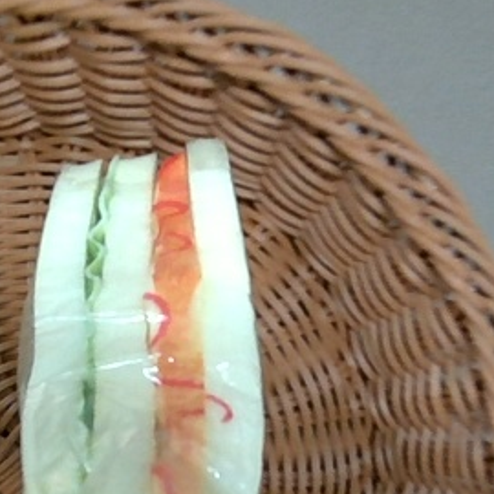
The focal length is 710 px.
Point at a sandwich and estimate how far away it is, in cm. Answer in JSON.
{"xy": [143, 447], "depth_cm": 13.3}
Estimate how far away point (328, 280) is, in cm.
23.5
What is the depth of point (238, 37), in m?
0.185
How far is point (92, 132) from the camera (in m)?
0.226
